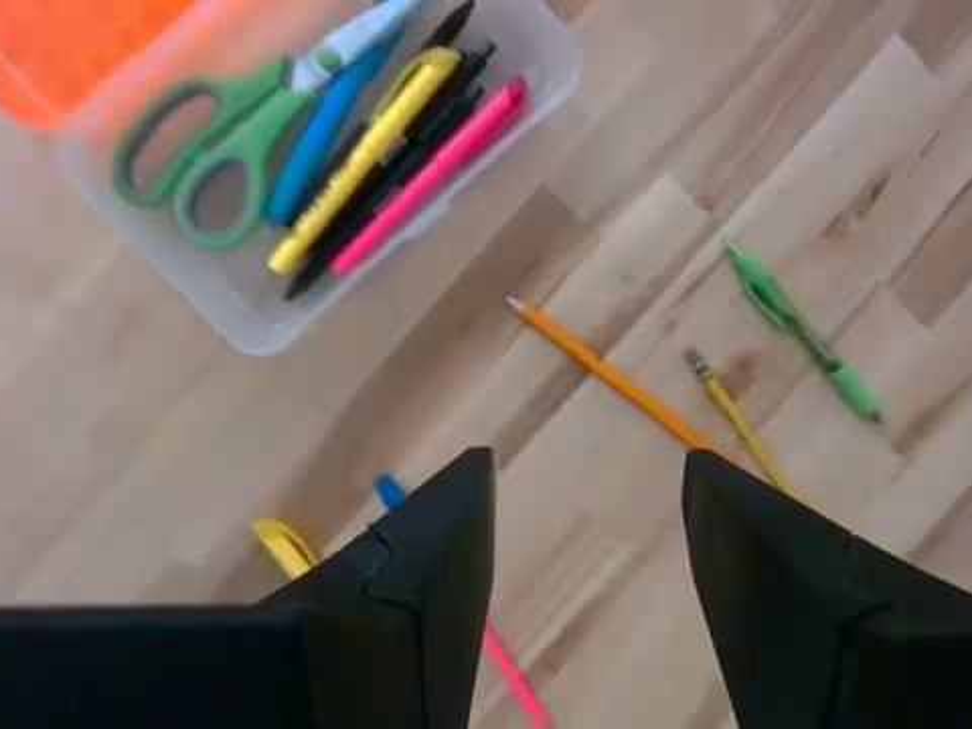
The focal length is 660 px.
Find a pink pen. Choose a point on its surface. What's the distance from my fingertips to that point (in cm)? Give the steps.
Where the fingertips would meet: pixel (599, 485), depth ≈ 11.0 cm
Pink pen: pixel (491, 120), depth ≈ 32.3 cm
Ahead = object depth - fingertip depth = 32.3 - 11.0 = 21.3 cm
Right of the fingertips ≈ -3.4 cm
Down from the fingertips ≈ -14.2 cm
Total distance = √(ahead² + right² + down²) = √(21.3² + (-3.4)² + (-14.2)²) = 25.8 cm
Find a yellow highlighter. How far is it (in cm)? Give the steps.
Pixel: (428, 69)
Opposite edges: (274, 269), (444, 50)
Span in pixels = √((444 - 274)² + (269 - 50)²) = 277 px
Physical span ≈ 13.3 cm
Depth = focal length · physical span / span in pixels = 660 · 13.3 / 277 = 31.7 cm
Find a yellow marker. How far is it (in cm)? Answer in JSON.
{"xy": [276, 535], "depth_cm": 34.1}
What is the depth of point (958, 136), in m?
0.365
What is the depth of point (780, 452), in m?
0.375
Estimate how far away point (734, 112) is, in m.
0.349
